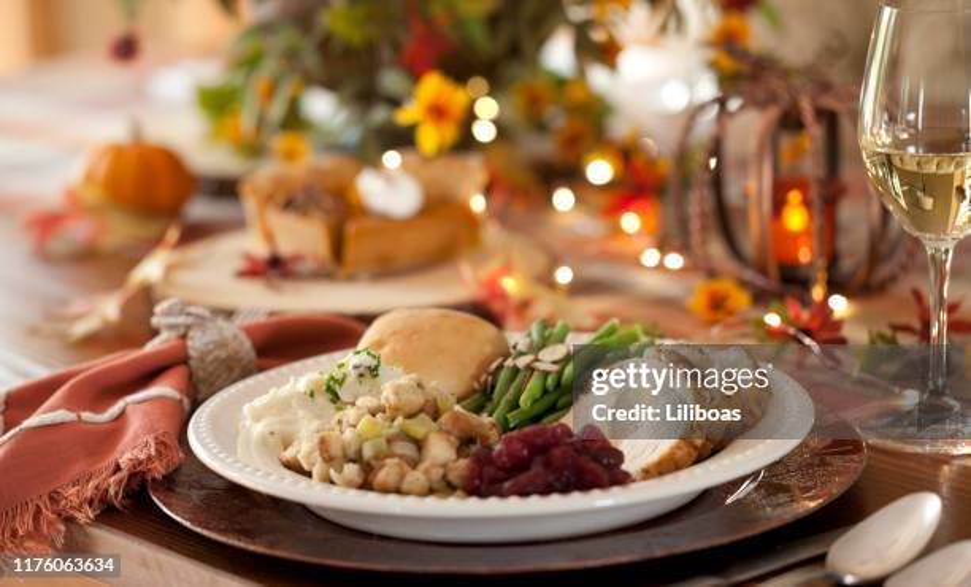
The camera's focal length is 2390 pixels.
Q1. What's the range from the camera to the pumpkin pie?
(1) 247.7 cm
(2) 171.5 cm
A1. (2)

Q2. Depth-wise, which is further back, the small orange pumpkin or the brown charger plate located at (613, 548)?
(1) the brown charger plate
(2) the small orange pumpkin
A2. (2)

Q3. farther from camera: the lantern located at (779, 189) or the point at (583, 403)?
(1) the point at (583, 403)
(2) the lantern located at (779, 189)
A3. (2)

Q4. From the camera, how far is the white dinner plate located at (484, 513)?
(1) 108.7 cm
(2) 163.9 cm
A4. (1)

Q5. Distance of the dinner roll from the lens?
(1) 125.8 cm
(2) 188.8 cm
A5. (1)

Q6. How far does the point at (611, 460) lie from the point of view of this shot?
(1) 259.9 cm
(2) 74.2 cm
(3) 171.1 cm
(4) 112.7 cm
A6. (4)

